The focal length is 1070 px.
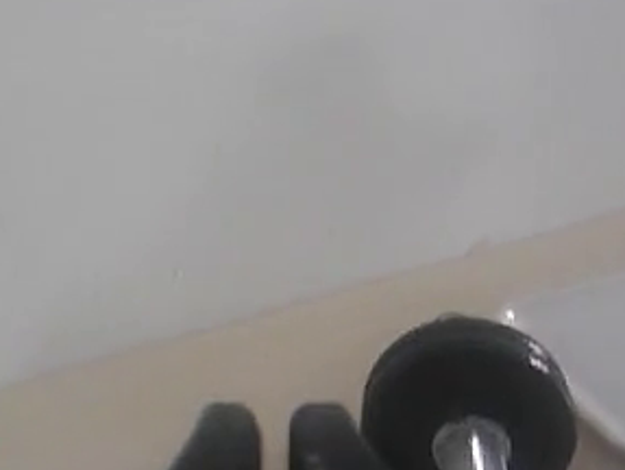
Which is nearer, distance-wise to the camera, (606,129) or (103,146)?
(103,146)

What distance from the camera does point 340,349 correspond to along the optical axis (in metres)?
0.67

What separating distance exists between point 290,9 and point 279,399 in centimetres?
24.5

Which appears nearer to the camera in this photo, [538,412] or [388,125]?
[538,412]

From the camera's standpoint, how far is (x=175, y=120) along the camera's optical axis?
0.68 metres

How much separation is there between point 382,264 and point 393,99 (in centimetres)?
12.0

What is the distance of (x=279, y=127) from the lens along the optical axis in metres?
0.70

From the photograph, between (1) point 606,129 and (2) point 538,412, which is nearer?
(2) point 538,412

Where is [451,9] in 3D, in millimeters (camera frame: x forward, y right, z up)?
(713, 92, 149)

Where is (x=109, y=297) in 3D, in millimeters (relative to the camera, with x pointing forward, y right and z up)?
(704, -134, -41)

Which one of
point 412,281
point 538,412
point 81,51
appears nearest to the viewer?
point 538,412

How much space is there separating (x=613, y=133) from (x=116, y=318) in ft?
1.25

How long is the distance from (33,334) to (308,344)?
0.18 m

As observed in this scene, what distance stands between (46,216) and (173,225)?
0.269ft

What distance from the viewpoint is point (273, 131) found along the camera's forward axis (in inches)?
27.70

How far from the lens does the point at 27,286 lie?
2.236 ft

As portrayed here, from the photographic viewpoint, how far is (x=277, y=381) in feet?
2.10

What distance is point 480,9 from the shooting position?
0.72 metres

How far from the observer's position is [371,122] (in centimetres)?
72.3

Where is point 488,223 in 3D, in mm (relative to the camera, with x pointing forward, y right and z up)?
(780, 128, 9)

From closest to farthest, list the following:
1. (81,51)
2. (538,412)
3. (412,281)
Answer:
(538,412) < (81,51) < (412,281)

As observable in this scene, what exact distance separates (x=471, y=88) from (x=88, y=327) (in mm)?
306

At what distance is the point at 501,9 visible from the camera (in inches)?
28.51
